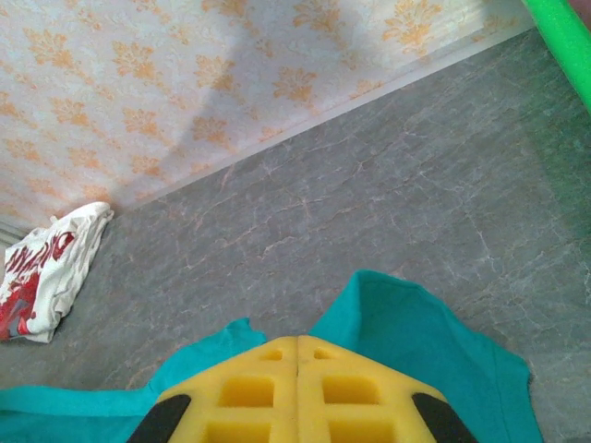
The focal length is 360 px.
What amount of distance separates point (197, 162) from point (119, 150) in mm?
116

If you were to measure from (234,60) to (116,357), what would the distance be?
1.236ft

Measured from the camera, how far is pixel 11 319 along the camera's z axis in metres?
0.58

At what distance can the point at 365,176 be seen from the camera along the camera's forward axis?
346 mm

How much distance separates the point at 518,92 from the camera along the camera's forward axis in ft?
0.97

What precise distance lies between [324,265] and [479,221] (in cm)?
13.1

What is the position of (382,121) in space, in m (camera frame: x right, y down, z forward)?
(0.086, -0.100, 0.370)

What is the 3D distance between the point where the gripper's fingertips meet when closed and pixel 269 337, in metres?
0.24

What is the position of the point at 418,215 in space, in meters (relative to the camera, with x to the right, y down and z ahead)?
(0.097, -0.002, 0.294)

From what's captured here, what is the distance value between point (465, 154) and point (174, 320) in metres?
0.34

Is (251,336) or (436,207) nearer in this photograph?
(436,207)

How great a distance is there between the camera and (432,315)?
234 mm

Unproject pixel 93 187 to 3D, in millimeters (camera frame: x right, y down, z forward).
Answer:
(-357, -53, 623)

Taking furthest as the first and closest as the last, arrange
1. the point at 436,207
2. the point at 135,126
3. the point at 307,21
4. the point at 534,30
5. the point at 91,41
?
1. the point at 135,126
2. the point at 91,41
3. the point at 307,21
4. the point at 534,30
5. the point at 436,207

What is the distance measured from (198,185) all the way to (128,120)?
0.13 m

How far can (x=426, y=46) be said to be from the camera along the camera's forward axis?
383 millimetres

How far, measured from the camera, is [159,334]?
406 millimetres

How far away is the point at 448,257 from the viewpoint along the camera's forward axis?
263 millimetres

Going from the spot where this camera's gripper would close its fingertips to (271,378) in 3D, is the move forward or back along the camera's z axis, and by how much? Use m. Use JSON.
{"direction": "back", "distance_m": 0.024}

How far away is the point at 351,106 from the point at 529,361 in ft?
1.07

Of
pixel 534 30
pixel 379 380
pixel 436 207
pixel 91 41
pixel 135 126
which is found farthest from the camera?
pixel 135 126

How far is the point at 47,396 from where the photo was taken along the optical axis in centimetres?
37.2

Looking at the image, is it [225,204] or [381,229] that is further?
[225,204]

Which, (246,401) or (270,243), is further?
(270,243)

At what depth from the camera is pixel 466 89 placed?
0.33 m

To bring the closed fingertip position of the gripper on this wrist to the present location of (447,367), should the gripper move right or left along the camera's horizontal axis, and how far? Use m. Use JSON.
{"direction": "right", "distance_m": 0.090}

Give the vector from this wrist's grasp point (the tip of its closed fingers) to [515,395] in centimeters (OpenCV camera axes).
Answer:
(12.1, 6.4, 10.7)
